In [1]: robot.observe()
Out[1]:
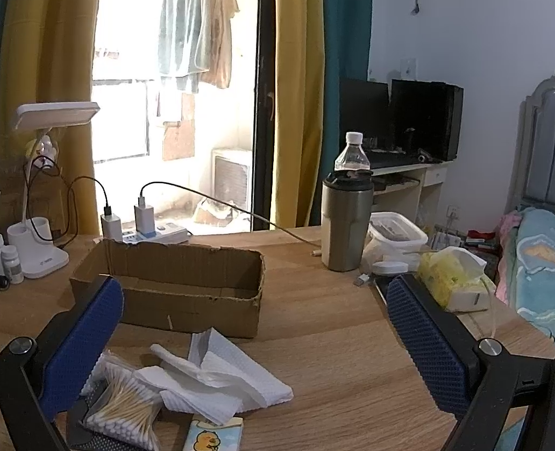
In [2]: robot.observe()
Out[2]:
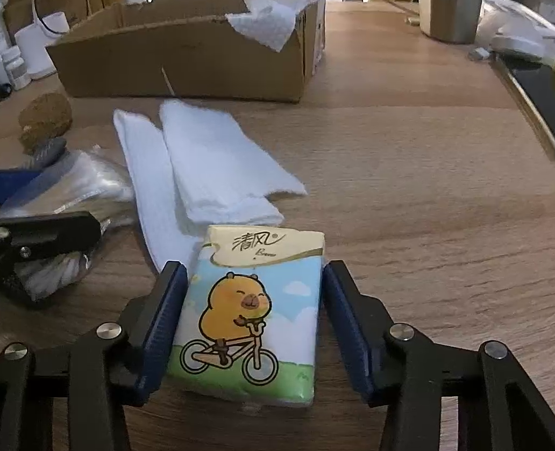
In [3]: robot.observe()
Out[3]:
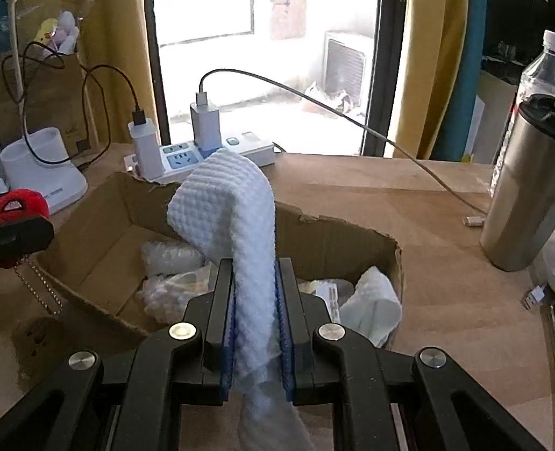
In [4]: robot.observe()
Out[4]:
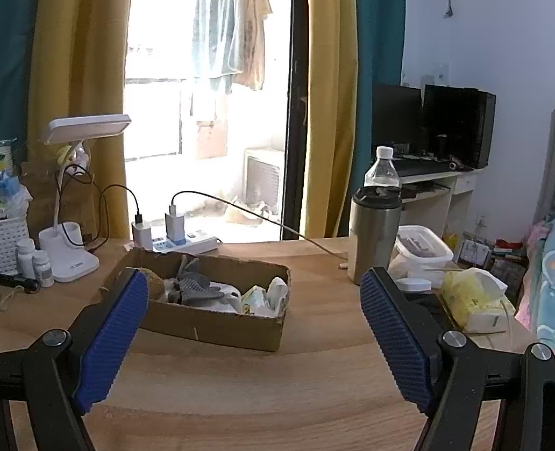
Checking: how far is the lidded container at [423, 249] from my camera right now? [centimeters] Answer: 65.6 centimetres
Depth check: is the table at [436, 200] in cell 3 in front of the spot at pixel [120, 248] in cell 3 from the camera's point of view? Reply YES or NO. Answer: NO
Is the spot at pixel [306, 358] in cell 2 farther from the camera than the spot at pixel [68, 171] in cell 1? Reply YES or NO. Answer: NO
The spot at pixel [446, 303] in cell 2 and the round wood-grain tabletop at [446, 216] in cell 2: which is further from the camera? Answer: the round wood-grain tabletop at [446, 216] in cell 2
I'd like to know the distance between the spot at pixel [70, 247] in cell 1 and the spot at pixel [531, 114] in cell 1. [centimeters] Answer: 231.4 centimetres
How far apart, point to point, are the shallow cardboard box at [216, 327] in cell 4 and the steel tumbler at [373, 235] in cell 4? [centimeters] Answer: 28.8 centimetres
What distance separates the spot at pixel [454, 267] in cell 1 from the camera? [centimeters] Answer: 46.1 centimetres
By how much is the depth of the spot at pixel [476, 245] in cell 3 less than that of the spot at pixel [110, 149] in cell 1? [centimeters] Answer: 182.9 centimetres
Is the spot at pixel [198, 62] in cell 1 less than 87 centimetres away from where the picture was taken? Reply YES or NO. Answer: NO
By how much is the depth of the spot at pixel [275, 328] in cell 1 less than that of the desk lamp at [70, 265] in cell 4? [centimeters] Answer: 9.7 centimetres
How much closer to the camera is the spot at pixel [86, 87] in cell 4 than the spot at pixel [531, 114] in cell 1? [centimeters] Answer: 89.0 centimetres
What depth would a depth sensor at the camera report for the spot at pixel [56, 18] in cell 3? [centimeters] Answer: 31.5 centimetres
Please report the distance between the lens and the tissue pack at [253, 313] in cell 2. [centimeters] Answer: 9.9 centimetres
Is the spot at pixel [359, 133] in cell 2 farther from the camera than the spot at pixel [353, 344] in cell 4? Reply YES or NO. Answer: NO
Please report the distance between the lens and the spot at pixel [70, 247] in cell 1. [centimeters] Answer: 58.3 centimetres
